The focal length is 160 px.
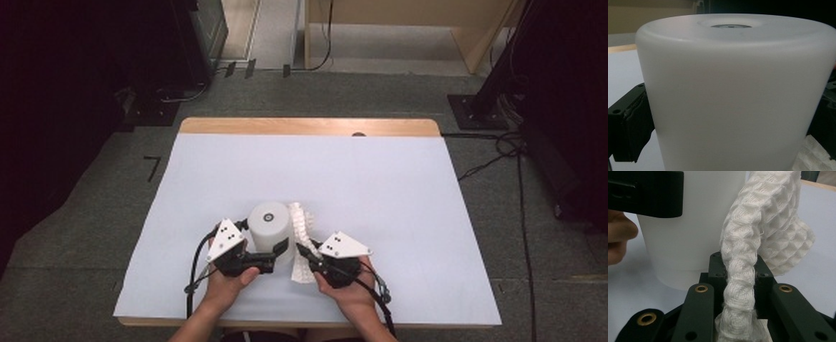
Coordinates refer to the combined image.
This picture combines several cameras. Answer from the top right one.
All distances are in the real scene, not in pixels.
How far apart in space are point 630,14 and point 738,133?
5.473 feet

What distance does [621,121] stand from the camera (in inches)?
2.48

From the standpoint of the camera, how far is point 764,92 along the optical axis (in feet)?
0.160

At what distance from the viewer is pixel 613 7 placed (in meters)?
1.224

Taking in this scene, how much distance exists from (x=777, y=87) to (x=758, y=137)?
19mm

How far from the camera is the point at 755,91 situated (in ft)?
0.158

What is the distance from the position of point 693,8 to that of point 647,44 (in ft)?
6.344

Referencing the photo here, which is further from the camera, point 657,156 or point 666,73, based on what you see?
point 657,156

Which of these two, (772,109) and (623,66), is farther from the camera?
(623,66)

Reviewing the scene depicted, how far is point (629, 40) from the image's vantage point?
4.717ft

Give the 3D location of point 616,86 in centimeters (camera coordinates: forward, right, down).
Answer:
(24.6, -17.8, 0.2)

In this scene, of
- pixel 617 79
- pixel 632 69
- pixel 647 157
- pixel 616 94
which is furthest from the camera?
pixel 632 69

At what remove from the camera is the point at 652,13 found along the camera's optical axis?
57.69 inches

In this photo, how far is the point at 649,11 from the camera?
56.54 inches

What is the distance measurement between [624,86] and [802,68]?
277 millimetres

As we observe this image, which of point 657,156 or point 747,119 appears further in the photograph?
point 657,156

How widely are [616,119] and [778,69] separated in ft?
0.218

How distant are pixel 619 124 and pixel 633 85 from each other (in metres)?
0.224

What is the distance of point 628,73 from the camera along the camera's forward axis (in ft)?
0.934

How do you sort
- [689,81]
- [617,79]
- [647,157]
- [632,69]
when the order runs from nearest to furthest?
[689,81], [647,157], [617,79], [632,69]

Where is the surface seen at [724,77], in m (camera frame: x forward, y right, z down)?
(0.046, 0.001, -0.002)

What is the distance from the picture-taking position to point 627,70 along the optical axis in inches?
11.49

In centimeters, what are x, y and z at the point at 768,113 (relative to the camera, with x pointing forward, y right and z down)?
(5.2, 1.5, 0.9)
